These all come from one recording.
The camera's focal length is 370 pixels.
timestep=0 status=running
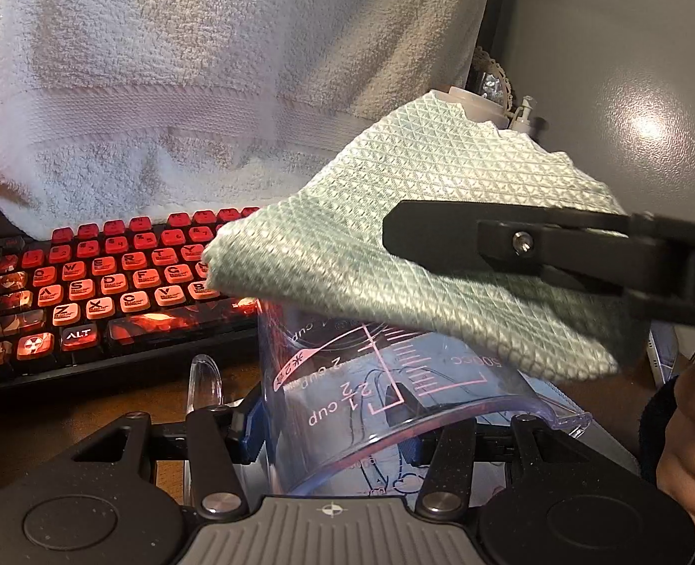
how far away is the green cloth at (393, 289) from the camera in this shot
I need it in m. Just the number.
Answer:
0.090
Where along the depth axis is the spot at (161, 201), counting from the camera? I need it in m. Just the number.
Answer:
0.227
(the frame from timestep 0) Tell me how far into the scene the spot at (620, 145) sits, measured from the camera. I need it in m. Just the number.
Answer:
0.378
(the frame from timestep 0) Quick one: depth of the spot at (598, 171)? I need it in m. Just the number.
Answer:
0.412
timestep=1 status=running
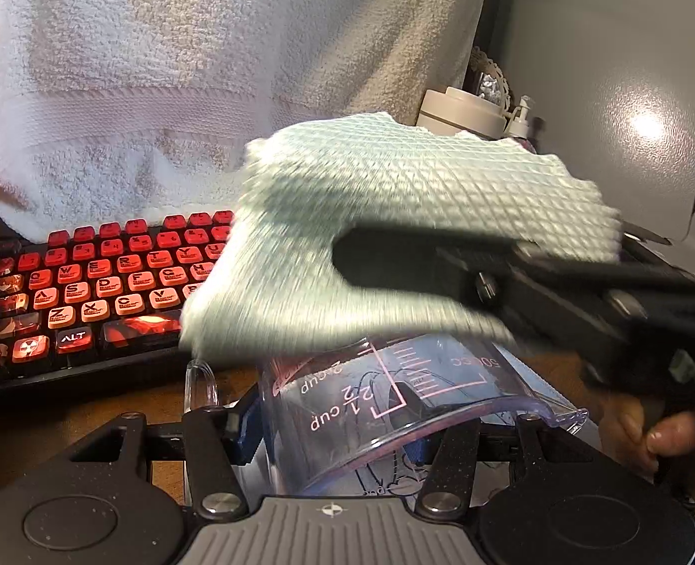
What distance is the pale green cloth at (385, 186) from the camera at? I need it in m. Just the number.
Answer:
0.091
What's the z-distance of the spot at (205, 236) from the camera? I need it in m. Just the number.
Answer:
0.225
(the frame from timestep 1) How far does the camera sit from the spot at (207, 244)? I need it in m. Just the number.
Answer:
0.222
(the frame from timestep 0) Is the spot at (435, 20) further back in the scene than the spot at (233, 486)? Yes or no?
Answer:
Yes.
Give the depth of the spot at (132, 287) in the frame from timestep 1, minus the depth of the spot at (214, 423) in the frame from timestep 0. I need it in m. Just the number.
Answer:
0.081
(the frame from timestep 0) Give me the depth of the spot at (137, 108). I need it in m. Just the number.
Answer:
0.201
